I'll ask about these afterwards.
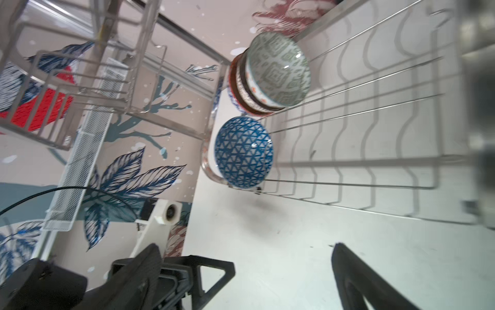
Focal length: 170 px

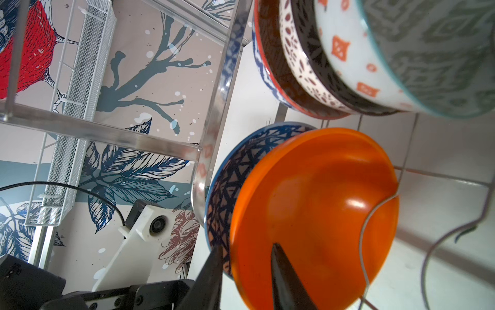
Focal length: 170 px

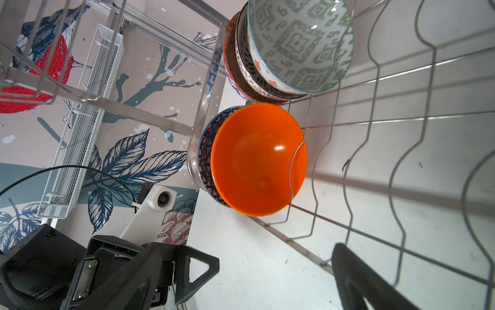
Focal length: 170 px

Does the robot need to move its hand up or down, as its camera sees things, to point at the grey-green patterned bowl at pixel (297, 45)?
up
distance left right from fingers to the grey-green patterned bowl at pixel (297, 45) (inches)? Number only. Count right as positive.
2.6
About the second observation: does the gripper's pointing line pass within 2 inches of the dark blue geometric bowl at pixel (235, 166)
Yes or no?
yes
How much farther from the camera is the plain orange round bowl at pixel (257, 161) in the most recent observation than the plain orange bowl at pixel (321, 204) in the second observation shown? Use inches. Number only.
3.4
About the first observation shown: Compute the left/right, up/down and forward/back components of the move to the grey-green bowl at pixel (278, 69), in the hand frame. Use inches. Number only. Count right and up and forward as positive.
2.5, 2.8, 11.4
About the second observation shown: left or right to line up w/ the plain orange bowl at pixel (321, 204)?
right
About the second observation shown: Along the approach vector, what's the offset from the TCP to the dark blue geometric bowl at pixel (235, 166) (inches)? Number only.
1.4
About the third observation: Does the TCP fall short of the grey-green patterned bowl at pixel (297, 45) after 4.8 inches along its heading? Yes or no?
yes
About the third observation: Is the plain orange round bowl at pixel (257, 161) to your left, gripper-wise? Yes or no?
no
